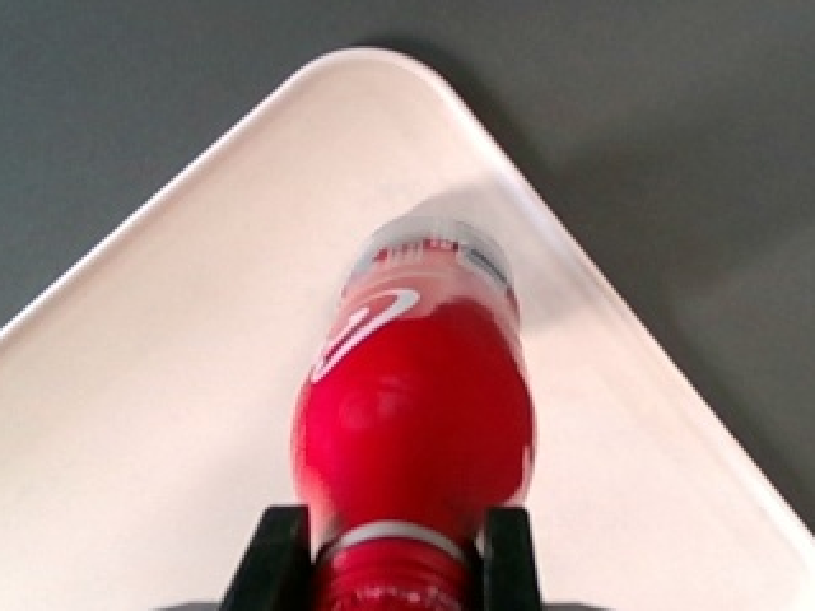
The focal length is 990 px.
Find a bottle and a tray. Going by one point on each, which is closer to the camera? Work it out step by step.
Bottle: at (413, 426), depth ≈ 17.5 cm
Tray: at (80, 484), depth ≈ 34.1 cm
Compare the depths: 17.5 < 34.1
Closer: bottle
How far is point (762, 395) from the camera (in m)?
0.318
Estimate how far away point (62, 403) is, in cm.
33.6
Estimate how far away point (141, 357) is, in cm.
33.0
